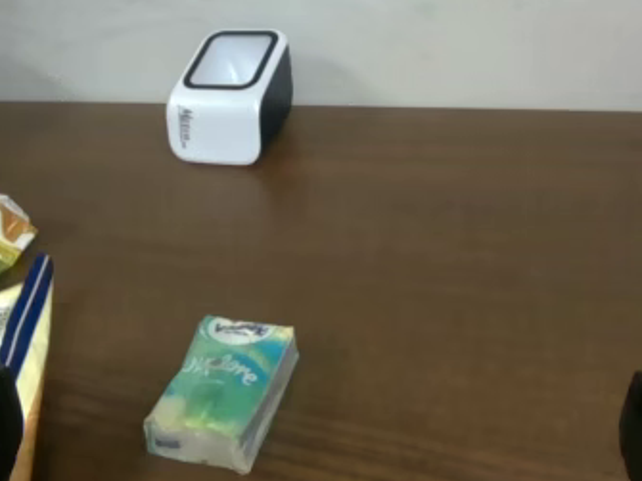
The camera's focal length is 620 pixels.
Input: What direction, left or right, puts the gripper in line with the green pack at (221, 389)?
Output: left
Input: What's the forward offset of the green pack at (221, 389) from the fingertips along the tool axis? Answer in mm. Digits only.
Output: 148
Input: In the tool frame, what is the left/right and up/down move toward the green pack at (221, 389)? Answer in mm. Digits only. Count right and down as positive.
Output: [-46, 141]
